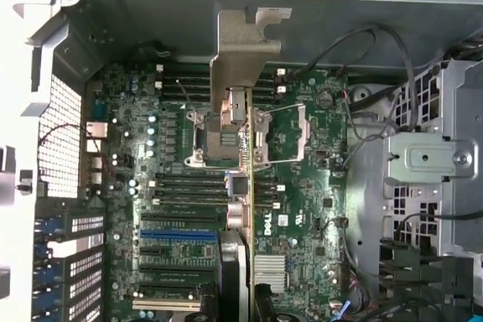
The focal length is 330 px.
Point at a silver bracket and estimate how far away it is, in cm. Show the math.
Location: (421, 158)
Edge pixels: (386, 158), (475, 158)
Size in pixels = 475 − 386 = 89 px
Physical size ≈ 8.9 cm
Distance = focal length × physical size ÷ size in pixels = 330 × 8.9 ÷ 89 = 33.0 cm
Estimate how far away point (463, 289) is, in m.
0.314
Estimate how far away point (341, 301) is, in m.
0.392
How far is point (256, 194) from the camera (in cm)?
39.2
